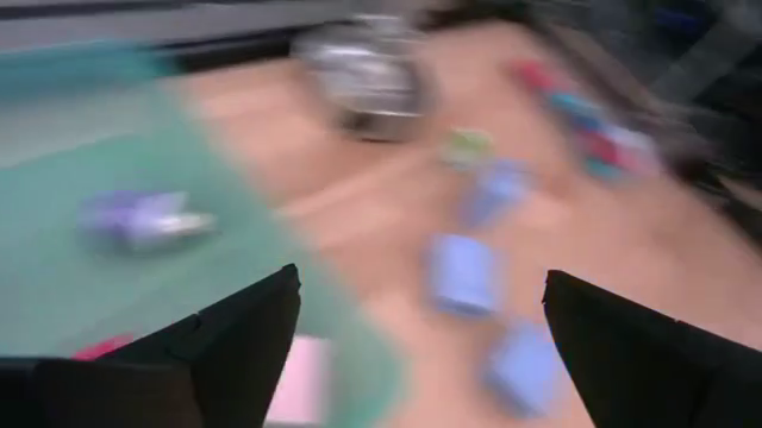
The gripper needs to line up with the blue plug-type block seen at (x=461, y=268); what side-to-side move does that take? Answer: 46 millimeters to the right.
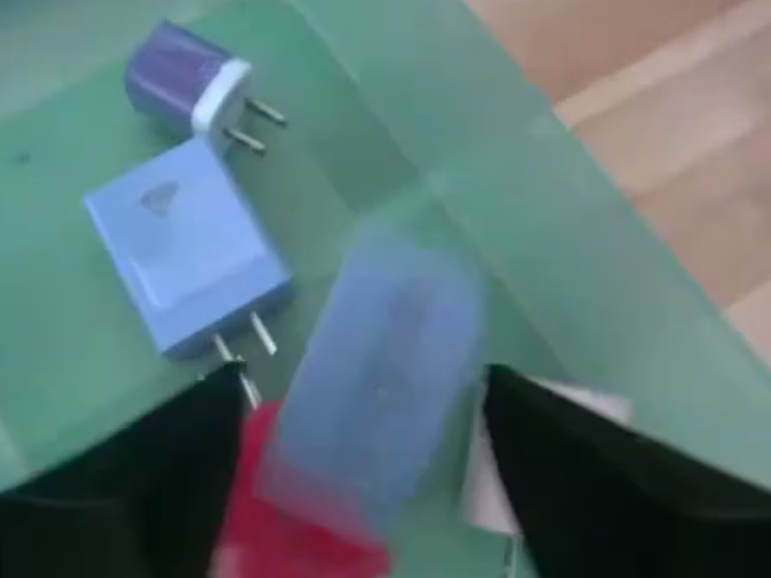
The gripper needs to line up with the usb charger seen at (x=188, y=79); what side-to-side move does that take? Answer: 49 millimeters to the left.
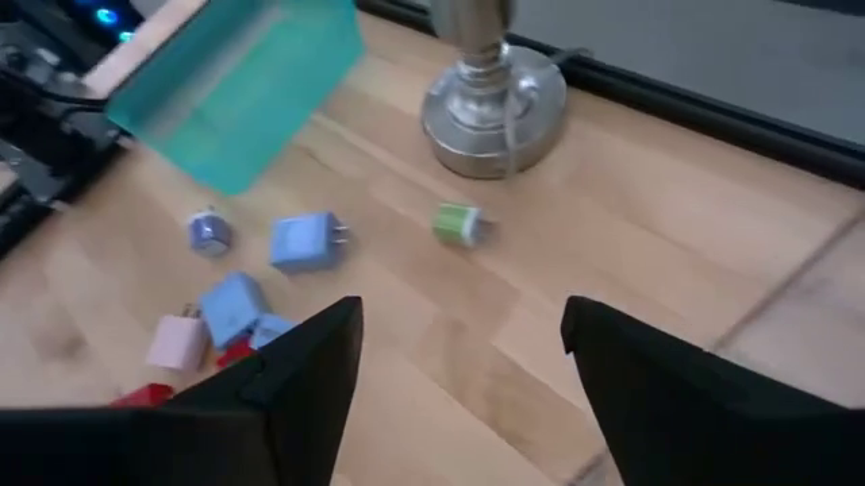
The gripper needs to line up with the small blue box seen at (x=233, y=303); what side-to-side move does that take? Answer: 181 millimeters to the left.
